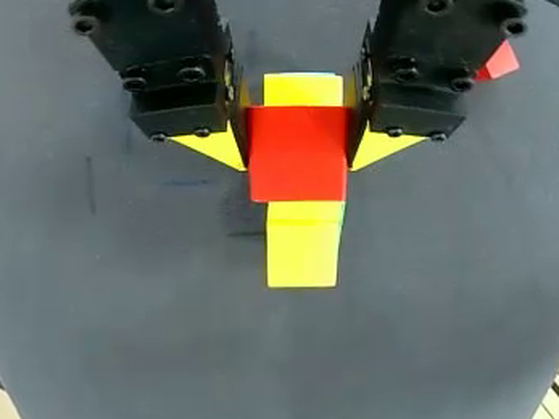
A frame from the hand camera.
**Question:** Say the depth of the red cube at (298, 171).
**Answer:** 112 mm.

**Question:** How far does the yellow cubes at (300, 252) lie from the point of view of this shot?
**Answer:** 142 mm.

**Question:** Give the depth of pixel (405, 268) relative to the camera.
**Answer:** 243 mm.

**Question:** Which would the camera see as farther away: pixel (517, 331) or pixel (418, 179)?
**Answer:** Pixel (517, 331).

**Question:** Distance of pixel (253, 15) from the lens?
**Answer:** 195 mm.

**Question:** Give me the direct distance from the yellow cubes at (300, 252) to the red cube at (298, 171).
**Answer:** 42 mm.

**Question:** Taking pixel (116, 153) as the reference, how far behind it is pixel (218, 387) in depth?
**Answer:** 50 mm.

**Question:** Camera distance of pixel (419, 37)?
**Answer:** 60 mm.

